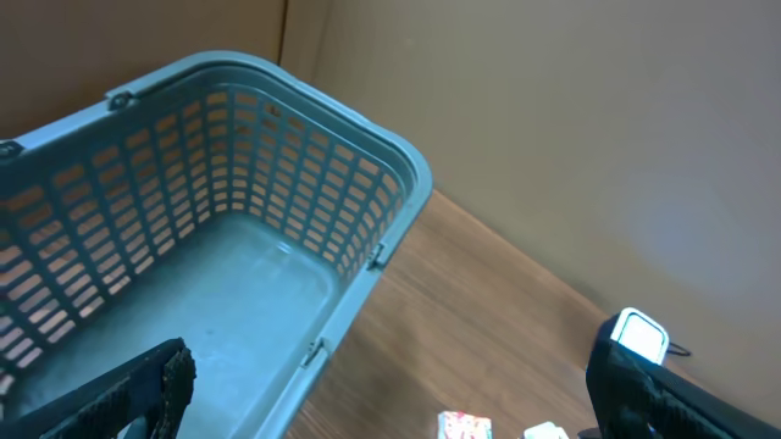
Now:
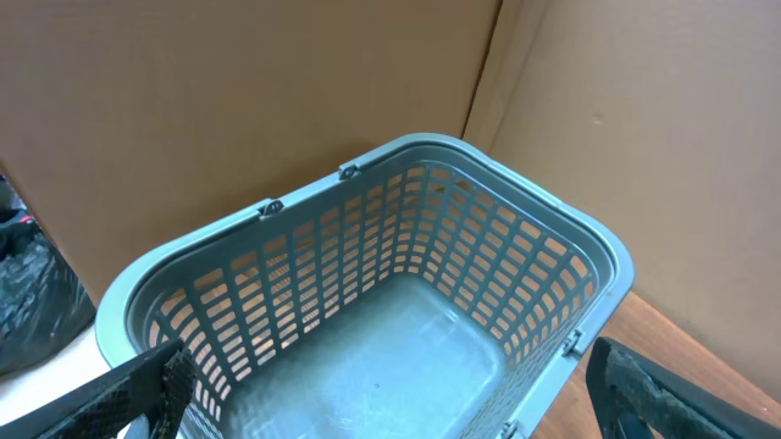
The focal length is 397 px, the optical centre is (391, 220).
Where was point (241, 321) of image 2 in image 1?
[2, 298]
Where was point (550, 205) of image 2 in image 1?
[359, 125]
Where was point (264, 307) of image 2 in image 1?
[36, 276]
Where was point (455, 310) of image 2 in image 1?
[287, 241]
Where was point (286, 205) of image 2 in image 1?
[28, 147]
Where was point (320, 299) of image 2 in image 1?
[122, 254]
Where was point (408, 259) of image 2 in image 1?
[229, 195]
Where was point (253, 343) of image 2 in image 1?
[32, 320]
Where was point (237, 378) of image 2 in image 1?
[20, 365]
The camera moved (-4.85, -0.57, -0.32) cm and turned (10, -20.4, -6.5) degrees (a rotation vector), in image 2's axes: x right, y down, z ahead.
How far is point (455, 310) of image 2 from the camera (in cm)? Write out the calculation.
Same point in image 1: (287, 241)
Lens distortion: small
With the camera's turn undone = (287, 241) rotated by (-10, 20.4, 6.5) degrees = (424, 307)
Parallax in x = 424 − 455 = -31 px
Pixels from centre = 424 − 391 = 33 px
Depth = (focal length × move right − pixels from centre × move ahead) / parallax = (397 × (-4.85) − 33 × (-0.32)) / (-31) = (-1925.45 − (-10.56)) / (-31) = -1914.89 / (-31) = 61.8 cm
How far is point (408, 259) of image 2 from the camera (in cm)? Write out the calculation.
Same point in image 1: (229, 195)
Lens distortion: small
With the camera's turn undone = (229, 195) rotated by (-10, 20.4, 6.5) degrees = (378, 255)
Parallax in x = 378 − 408 = -30 px
Pixels from centre = 378 − 391 = -13 px
Depth = (focal length × move right − pixels from centre × move ahead) / parallax = (397 × (-4.85) − (-13) × (-0.32)) / (-30) = (-1925.45 − 4.16) / (-30) = -1929.61 / (-30) = 64.3 cm
